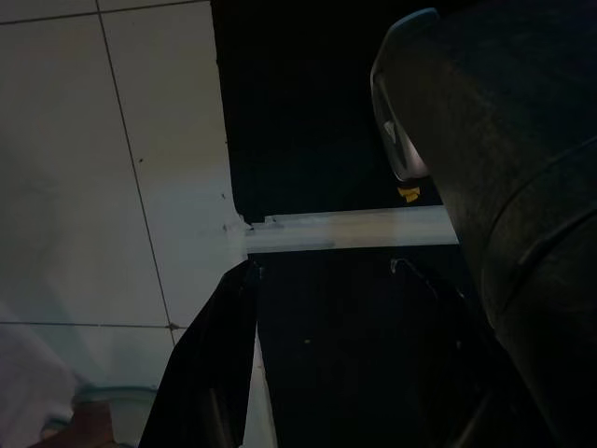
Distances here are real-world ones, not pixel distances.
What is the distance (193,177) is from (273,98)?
205 millimetres

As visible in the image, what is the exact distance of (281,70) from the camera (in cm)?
59.6

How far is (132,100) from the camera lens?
0.654 meters

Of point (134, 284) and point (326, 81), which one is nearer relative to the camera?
point (326, 81)

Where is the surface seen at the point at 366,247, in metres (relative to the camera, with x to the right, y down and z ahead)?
(0.117, 0.044, 0.679)

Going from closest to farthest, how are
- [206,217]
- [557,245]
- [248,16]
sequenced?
[557,245] → [248,16] → [206,217]

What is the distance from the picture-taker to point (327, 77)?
588 millimetres

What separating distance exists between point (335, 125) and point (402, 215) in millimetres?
189

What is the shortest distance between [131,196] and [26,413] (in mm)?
725

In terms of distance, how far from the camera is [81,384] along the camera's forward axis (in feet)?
3.028

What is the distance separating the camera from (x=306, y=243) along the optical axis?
69.5cm

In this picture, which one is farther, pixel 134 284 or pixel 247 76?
pixel 134 284

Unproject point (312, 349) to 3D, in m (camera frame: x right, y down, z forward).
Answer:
(0.024, 0.260, 0.779)

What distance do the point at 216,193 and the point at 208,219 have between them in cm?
5.6

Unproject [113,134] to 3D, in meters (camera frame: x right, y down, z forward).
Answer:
(-0.338, -0.159, 0.682)

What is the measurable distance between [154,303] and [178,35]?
525 millimetres

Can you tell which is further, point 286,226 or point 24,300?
point 24,300

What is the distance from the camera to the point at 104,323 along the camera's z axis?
2.771 ft

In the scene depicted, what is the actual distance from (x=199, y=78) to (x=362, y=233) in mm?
380

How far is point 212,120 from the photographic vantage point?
64.3 centimetres

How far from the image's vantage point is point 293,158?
64.1cm

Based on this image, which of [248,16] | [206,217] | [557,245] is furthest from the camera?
[206,217]

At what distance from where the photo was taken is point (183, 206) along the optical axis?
708 millimetres
